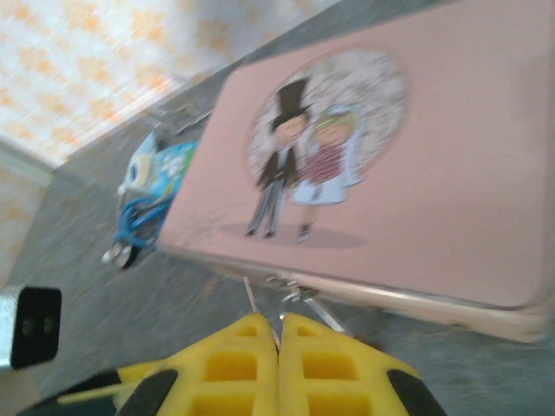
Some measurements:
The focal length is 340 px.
Which is nearer to us in this shot, the thin silvery strip located at (250, 299) or point (518, 303)? point (518, 303)
Which is nearer to us in this shot, point (221, 360) or point (436, 360)? point (221, 360)
Which is nearer to us in this shot, point (245, 111) or point (106, 241)? point (245, 111)
Which is nearer to us in this shot, point (274, 347) or point (354, 197)? point (274, 347)
Estimate how far point (436, 360) lies from point (106, 241) in the physical scene. 44.8cm
